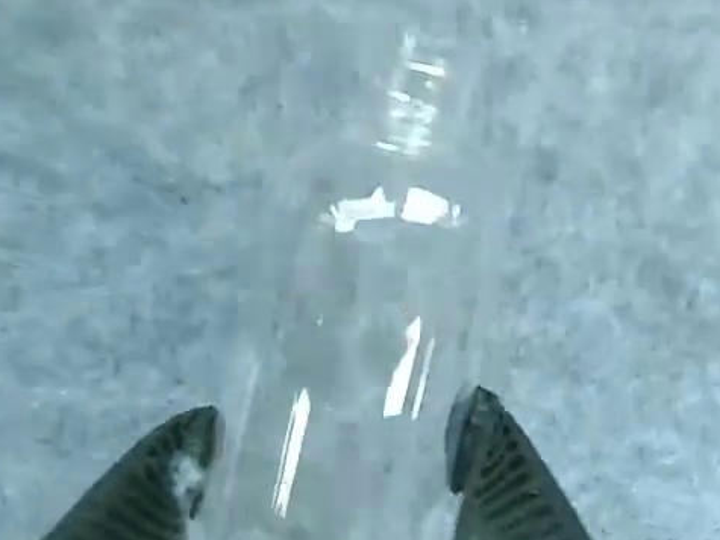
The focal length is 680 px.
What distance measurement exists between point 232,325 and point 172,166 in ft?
0.12

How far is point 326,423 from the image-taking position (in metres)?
0.14

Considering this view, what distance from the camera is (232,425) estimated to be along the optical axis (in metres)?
0.14

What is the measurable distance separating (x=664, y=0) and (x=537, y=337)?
8.1cm

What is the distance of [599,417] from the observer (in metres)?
0.16

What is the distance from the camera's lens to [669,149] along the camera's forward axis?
158 mm

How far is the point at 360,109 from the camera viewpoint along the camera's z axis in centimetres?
14.7

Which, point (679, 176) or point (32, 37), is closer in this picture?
point (32, 37)

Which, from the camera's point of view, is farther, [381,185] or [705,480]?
[705,480]

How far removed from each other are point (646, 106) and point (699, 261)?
38 millimetres

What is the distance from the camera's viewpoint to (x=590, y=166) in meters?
0.15

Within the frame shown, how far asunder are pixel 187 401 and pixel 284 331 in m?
0.03

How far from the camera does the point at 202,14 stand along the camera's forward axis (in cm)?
14.2

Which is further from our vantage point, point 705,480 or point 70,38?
point 705,480

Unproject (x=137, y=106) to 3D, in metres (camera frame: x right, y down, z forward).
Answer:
(-0.046, -0.033, 0.140)

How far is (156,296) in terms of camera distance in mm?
143

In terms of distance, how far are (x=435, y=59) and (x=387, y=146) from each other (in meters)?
0.02

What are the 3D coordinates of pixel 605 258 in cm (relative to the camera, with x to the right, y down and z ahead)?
(5.6, -0.3, 15.7)

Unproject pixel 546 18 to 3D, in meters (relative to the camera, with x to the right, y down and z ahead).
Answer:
(0.041, -0.055, 0.153)

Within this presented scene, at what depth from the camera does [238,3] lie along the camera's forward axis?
5.62 inches

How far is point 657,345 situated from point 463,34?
0.08 meters
